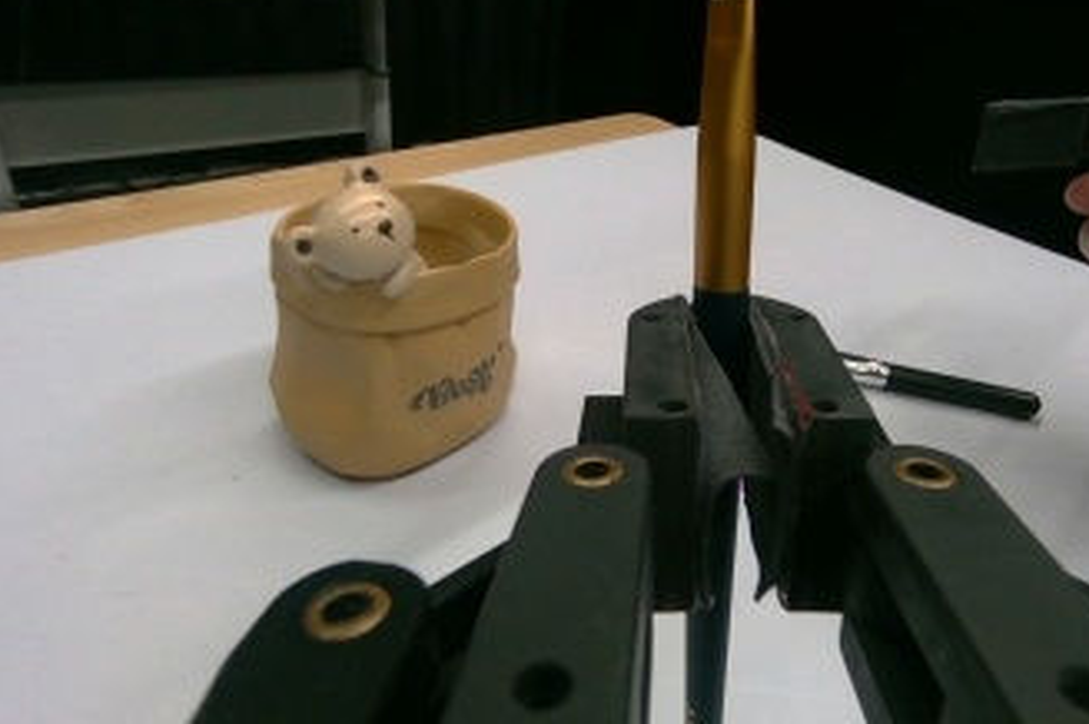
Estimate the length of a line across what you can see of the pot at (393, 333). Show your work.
Actual size ≈ 7.5 cm
Opposite edges: (277, 322), (512, 322)
Size in the image = 512 - 277 = 235 px
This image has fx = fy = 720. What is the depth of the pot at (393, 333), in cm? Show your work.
Distance = focal length · actual size / size in the image = 720 · 7.5 / 235 = 23.0 cm
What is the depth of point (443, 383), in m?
0.24
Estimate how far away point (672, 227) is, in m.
0.46
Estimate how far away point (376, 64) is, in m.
1.65
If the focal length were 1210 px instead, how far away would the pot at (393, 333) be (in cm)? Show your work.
Distance = focal length · actual size / size in the image = 1210 · 7.5 / 235 = 38.6 cm
